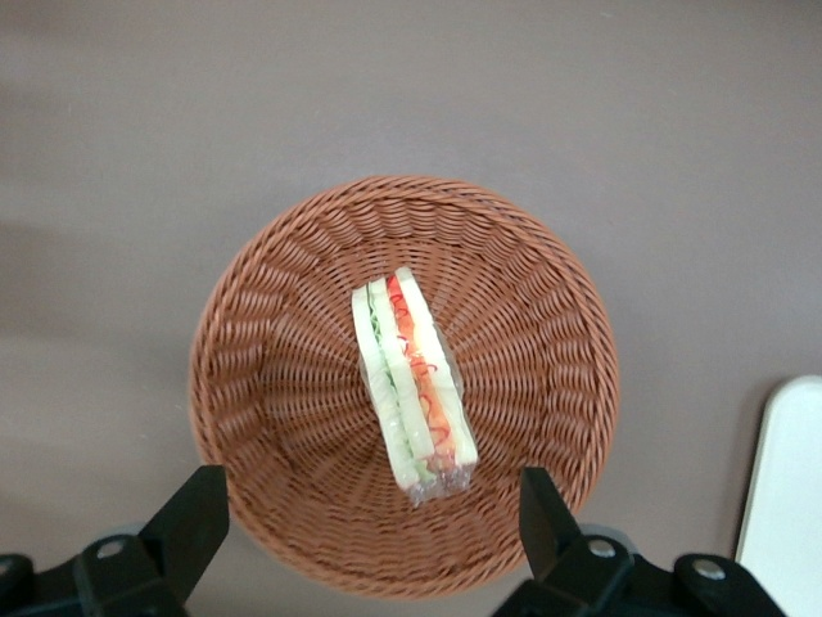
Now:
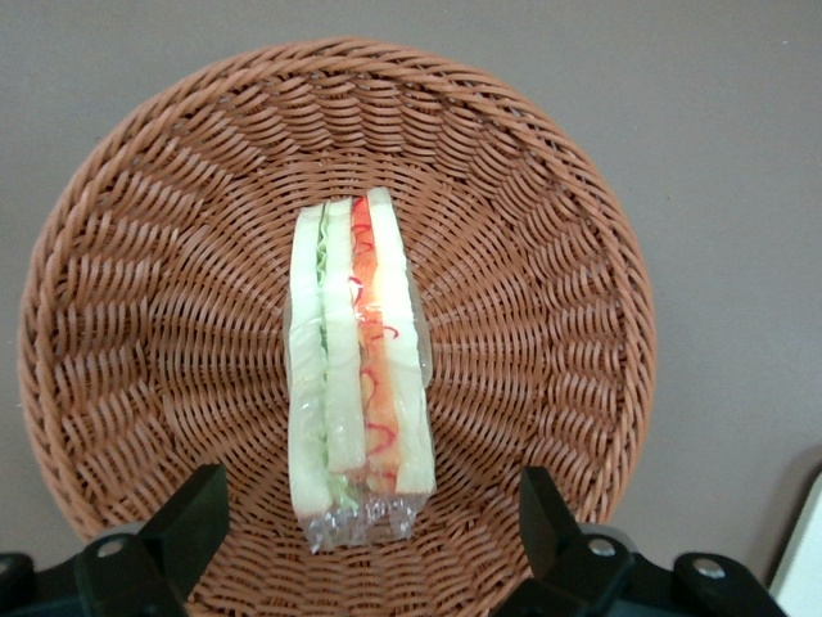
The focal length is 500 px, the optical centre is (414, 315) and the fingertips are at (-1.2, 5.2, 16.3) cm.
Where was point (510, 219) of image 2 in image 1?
[497, 265]
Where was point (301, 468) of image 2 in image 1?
[397, 460]
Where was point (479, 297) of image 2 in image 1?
[486, 325]
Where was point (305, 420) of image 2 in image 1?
[393, 433]
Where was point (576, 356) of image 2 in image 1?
[562, 353]
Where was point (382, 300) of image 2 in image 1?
[422, 348]
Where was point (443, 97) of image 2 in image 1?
[434, 201]
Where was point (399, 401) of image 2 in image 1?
[446, 410]
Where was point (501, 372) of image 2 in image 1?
[512, 374]
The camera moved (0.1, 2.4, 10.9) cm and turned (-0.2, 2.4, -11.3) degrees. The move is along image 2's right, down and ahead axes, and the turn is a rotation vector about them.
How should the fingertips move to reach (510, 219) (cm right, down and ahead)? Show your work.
Same point in image 1: (497, 265)
Lens distortion: small
Corrected for the turn = (497, 265) rotated by (0.2, -2.4, 11.3) degrees = (484, 279)
Disparity in y = 279 − 219 = 60 px
Pixels from centre = 279 − 315 = -36 px
Depth = (focal length × move down − pixels from centre × move ahead) ÷ disparity = (500 × 2.4 − (-36) × 10.9) ÷ 60 = (1200 − (-392.4)) ÷ 60 = 1592.4 ÷ 60 = 26.5 cm
Right of the camera = (x − centre x) × depth ÷ focal length = (510 − 414) × 26.5 ÷ 500 = 5.1 cm
Down from the camera = (y − centre y) × depth ÷ focal length = (219 − 315) × 26.5 ÷ 500 = -5.1 cm
Offset = (right, down, depth) − fingertips = (5.1, -5.1, 26.5) − (-1.2, 5.2, 16.3) = (6.3, -10.3, 10.2) cm
Is that point where the fingertips would close? no
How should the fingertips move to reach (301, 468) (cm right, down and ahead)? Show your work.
Same point in image 1: (397, 460)
Lens distortion: small
Corrected for the turn = (397, 460) rotated by (0.2, -2.4, 11.3) degrees = (348, 450)
Disparity in x = 348 − 301 = 47 px
Pixels from centre = 348 − 414 = -66 px
Depth = (focal length × move right − pixels from centre × move ahead) ÷ disparity = (500 × 0.1 − (-66) × 10.9) ÷ 47 = (50 − (-719.4)) ÷ 47 = 769.4 ÷ 47 = 16.4 cm
Right of the camera = (x − centre x) × depth ÷ focal length = (301 − 414) × 16.4 ÷ 500 = -3.7 cm
Down from the camera = (y − centre y) × depth ÷ focal length = (468 − 315) × 16.4 ÷ 500 = 5.0 cm
Offset = (right, down, depth) − fingertips = (-3.7, 5.0, 16.4) − (-1.2, 5.2, 16.3) = (-2.5, -0.2, 0.1) cm
Is that point where the fingertips would close? maybe
